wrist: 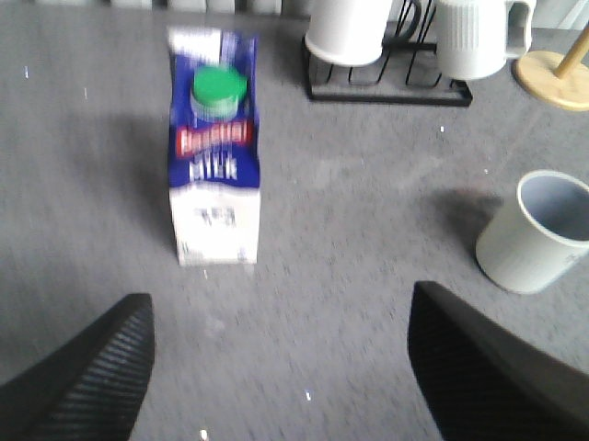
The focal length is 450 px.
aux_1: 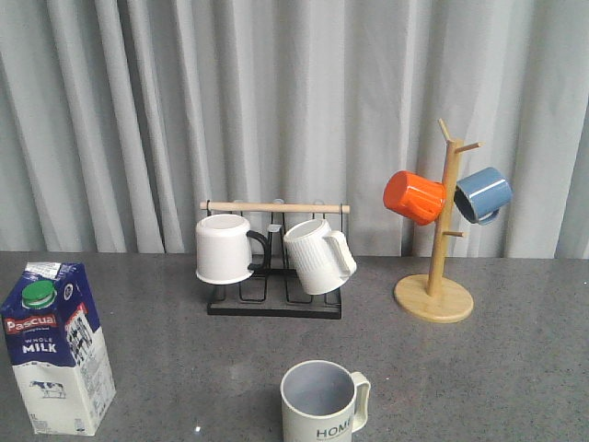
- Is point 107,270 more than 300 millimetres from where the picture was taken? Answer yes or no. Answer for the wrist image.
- yes
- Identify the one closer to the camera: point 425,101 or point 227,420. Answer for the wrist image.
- point 227,420
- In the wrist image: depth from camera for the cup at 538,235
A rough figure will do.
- ~389 millimetres
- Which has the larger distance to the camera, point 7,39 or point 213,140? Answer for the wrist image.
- point 7,39
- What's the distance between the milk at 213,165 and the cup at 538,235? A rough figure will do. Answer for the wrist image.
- ~280 millimetres
